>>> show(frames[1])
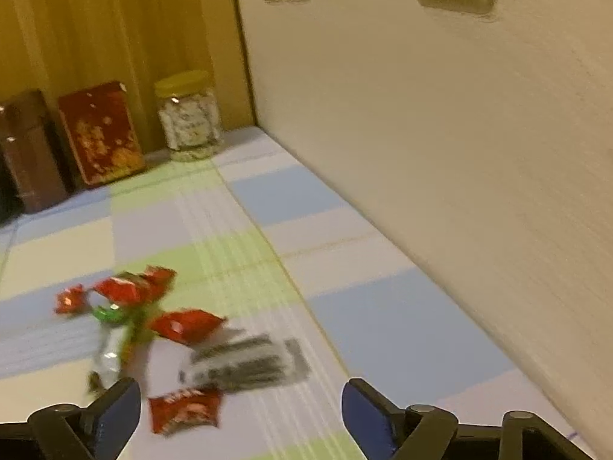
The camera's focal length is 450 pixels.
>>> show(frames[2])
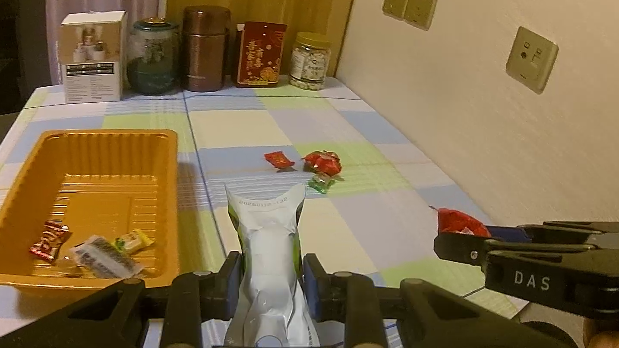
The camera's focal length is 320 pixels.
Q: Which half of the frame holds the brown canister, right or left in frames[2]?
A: left
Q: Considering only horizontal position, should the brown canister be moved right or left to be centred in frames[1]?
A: right
